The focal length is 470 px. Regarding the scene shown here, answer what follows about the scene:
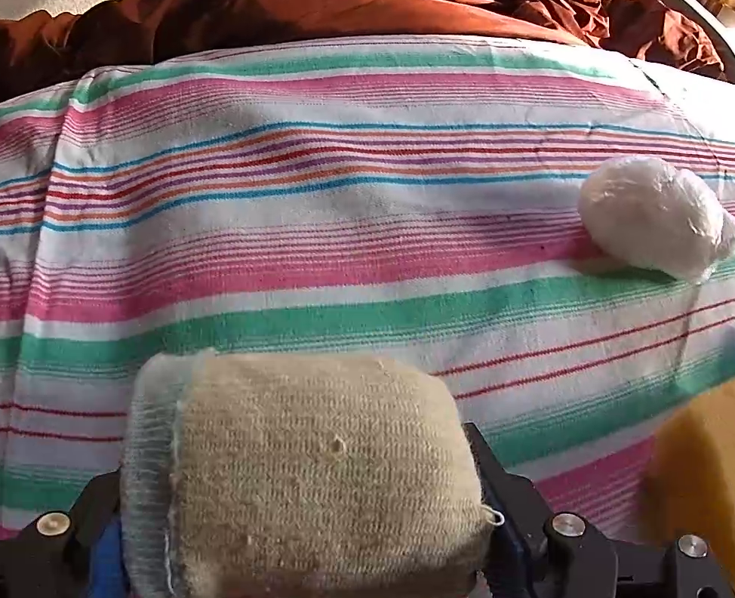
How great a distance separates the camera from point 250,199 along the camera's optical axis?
156 millimetres

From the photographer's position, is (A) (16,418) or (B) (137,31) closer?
(A) (16,418)

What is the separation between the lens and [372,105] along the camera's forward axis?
0.189m

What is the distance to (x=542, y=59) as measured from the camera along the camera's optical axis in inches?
9.02

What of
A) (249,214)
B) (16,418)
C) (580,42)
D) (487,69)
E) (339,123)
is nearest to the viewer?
(16,418)

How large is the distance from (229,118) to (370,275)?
0.293 ft

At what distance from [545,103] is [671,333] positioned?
4.96 inches

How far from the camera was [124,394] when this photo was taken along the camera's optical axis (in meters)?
0.125

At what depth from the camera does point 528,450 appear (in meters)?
0.126

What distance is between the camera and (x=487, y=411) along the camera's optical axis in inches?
5.12

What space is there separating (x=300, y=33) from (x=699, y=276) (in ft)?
0.721

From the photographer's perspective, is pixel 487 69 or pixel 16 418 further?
pixel 487 69

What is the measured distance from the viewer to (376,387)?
8.7 centimetres

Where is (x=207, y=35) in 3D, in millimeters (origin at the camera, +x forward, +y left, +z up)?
(204, 79, 139)

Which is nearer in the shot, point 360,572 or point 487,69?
point 360,572

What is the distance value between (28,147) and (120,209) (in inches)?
2.65

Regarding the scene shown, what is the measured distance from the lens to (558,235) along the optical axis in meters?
0.167

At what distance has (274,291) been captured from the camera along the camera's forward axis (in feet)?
0.457

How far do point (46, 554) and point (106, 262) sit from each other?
111mm

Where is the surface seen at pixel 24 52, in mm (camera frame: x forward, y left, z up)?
(213, 221, 169)

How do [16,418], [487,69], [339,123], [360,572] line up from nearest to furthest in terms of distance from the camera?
[360,572] < [16,418] < [339,123] < [487,69]

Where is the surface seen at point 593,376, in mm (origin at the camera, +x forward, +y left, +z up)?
(140, -76, -25)

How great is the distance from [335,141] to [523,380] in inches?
4.29
